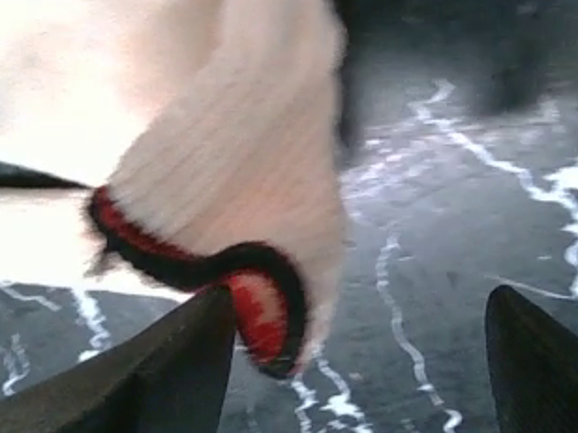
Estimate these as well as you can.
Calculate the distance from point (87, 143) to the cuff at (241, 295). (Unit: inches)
My estimate is 3 inches.
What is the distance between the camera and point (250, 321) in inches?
About 6 inches.
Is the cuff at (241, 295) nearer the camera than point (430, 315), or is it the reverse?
It's the cuff at (241, 295).
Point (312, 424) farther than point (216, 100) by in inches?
3 inches more distance.
